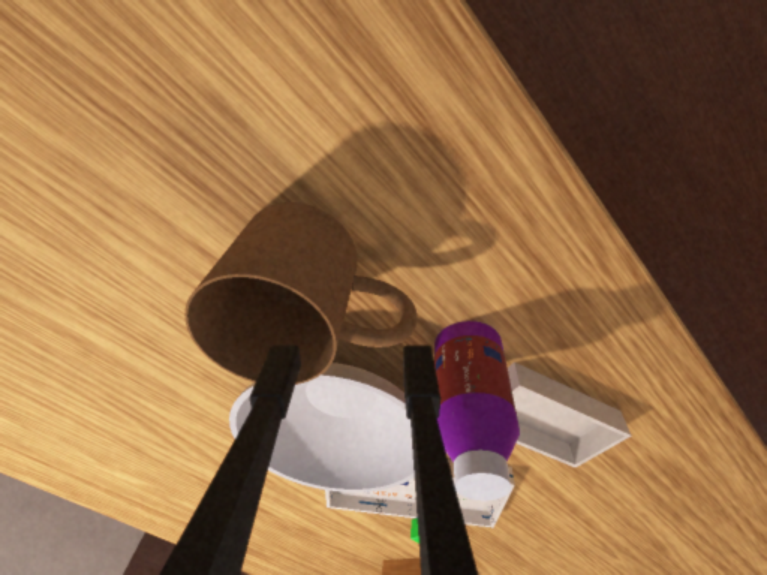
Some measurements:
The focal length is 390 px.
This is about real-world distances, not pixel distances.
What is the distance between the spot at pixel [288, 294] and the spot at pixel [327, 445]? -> 17.4 centimeters
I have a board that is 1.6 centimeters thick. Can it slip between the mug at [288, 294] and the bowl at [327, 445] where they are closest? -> Yes
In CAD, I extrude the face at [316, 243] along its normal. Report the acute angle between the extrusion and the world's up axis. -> 89°
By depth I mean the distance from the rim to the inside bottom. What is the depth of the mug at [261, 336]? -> 7.0 centimeters
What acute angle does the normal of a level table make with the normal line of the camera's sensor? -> 38°
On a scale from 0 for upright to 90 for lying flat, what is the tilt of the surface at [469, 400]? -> 1°
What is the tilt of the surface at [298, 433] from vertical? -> 53°
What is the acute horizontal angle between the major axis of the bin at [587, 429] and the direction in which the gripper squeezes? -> 27°
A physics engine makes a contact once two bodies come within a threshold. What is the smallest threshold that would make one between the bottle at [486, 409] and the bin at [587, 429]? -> 1.5 centimeters
